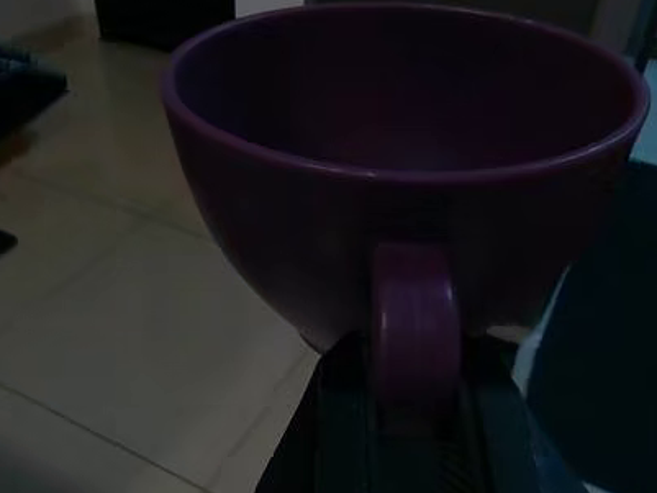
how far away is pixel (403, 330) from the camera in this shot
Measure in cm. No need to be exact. 8 centimeters
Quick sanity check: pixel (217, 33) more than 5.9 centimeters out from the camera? yes
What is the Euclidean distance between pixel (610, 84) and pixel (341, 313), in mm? 67 millimeters
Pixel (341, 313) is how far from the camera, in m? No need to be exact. 0.11 meters
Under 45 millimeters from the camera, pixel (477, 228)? no
